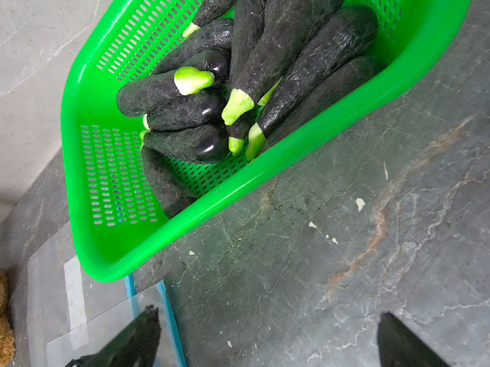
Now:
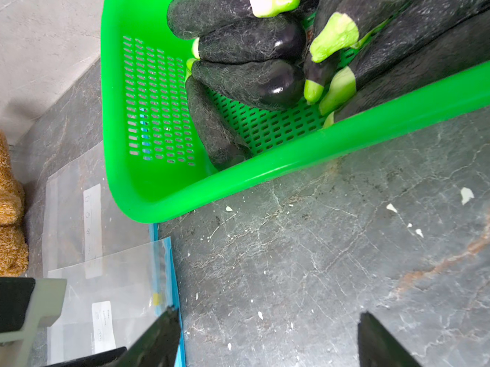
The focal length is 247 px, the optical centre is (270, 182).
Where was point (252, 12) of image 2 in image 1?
[179, 93]
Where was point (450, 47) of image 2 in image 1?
[315, 101]
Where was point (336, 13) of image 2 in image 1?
[234, 89]
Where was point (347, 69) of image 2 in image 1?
[256, 124]
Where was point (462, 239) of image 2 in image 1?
[364, 239]
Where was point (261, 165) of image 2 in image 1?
[187, 216]
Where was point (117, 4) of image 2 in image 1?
[72, 102]
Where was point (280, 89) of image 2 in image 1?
[211, 147]
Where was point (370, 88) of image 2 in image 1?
[272, 137]
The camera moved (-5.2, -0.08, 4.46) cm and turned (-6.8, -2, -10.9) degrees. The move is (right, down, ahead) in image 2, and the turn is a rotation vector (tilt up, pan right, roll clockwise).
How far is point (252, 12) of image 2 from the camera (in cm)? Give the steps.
In image 1: (179, 93)
Lens distortion: small, but non-square pixels can throw off triangulation
Depth ~ 21.3 cm
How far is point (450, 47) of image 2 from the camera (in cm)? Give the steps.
In image 1: (315, 101)
Lens distortion: small, but non-square pixels can throw off triangulation
Depth ~ 14.9 cm
